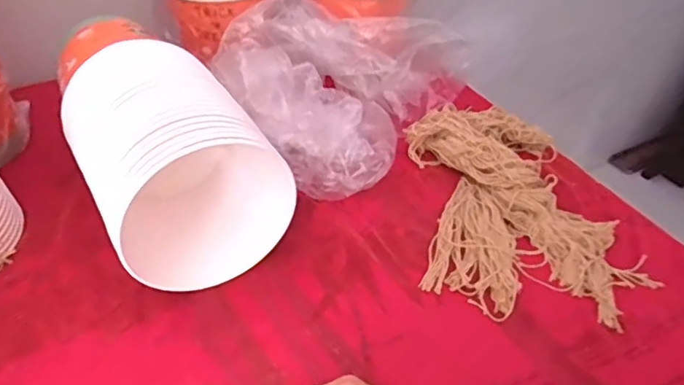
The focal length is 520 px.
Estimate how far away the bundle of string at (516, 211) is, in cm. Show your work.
Endpoints: (440, 109), (619, 331)
Real span ~ 32.2 cm
Span in pixels = sqrt((619 - 440)**2 + (331 - 109)**2) = 285 px
Distance from the camera = focal length * real span / span in pixels = 520 * 32.2 / 285 = 58.8 cm
